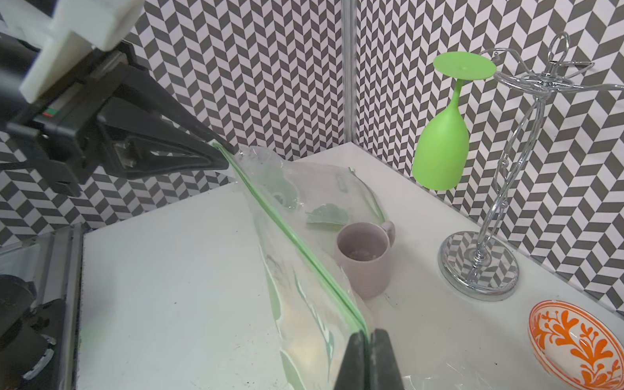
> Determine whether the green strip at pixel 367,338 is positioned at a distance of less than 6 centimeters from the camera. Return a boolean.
false
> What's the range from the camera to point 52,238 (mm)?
624 millimeters
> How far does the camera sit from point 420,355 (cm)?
37.2 centimeters
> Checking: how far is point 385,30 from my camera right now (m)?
0.637 meters
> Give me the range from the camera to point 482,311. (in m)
0.413 meters
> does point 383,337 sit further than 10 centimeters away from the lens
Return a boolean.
false
